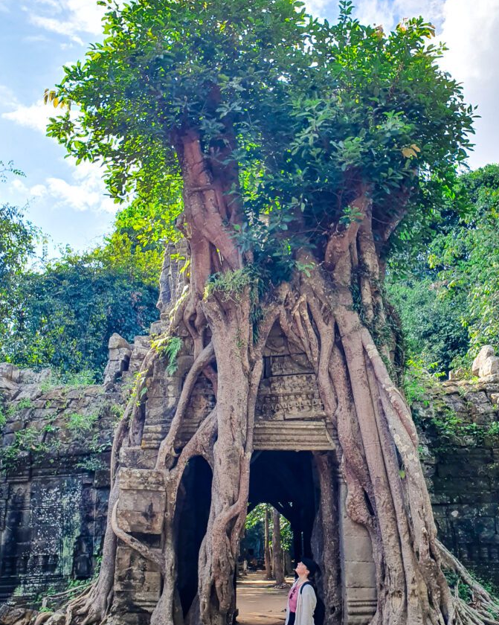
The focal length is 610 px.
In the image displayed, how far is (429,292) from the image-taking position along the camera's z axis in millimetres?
14591

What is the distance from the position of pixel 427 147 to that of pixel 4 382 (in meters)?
6.38

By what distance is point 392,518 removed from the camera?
17.6 ft

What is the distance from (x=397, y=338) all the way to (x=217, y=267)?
216cm

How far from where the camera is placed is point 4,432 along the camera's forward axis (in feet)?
26.4

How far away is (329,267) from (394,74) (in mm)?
2099

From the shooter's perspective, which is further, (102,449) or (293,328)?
(102,449)

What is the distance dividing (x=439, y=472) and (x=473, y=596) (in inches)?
72.7

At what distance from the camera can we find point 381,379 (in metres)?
5.87

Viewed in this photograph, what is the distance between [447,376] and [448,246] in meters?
3.34

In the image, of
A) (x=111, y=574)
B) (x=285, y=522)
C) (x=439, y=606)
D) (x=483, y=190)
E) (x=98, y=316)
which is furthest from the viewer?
(x=285, y=522)

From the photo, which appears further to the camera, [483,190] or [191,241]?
[483,190]

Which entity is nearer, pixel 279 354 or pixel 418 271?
pixel 279 354

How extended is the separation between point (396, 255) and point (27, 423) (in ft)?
17.8

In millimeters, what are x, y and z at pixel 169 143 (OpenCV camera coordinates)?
(-876, -1862, 6811)

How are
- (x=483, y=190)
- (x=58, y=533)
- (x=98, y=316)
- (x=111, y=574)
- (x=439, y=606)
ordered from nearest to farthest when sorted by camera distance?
1. (x=439, y=606)
2. (x=111, y=574)
3. (x=58, y=533)
4. (x=483, y=190)
5. (x=98, y=316)

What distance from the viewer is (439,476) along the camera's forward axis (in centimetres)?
726

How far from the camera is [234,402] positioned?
5.93m

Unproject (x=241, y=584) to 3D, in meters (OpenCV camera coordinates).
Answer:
(-0.24, 7.97, 17.49)

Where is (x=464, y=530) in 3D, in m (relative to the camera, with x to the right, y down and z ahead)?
(2.52, 2.55, 6.97)

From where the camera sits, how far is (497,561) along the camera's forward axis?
268 inches

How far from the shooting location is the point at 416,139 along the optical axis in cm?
663

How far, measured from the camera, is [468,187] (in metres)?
16.2
